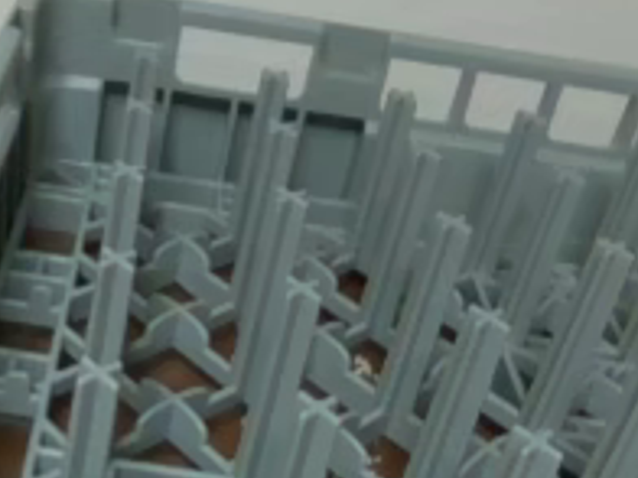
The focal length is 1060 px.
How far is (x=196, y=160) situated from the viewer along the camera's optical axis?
0.489 m

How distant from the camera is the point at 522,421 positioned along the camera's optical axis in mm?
397

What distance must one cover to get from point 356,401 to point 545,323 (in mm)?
116

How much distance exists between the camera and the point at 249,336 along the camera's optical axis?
0.385 metres

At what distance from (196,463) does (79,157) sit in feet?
0.630

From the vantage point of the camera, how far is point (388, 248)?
0.463 m

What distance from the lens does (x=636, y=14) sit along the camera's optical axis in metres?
0.599

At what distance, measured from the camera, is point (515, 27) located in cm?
60.0

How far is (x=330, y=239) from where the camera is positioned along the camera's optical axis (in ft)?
1.594

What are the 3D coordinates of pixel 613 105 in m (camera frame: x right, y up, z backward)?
(0.143, 0.067, -0.562)

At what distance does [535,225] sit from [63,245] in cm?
19.8

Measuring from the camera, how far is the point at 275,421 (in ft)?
1.071

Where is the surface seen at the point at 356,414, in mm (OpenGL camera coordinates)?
(12, -63, -388)

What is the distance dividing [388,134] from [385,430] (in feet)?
0.480

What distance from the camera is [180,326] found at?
15.50 inches

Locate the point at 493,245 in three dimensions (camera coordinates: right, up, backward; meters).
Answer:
(0.073, -0.003, -0.486)
